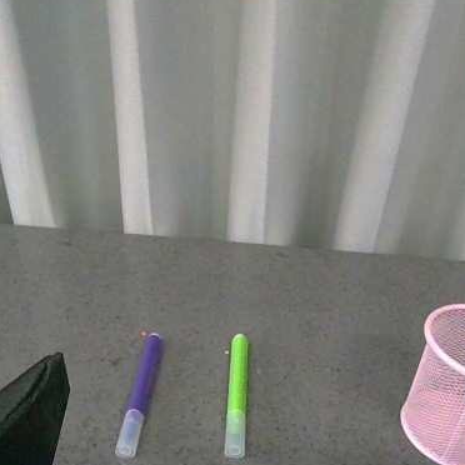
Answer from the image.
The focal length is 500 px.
How far must you still advance to be level with the purple pen? (Unit: m)

0.243

What's the left-right and up-down distance between where the gripper is pointing and the purple pen? (Unit: m)

left 0.075; down 0.233

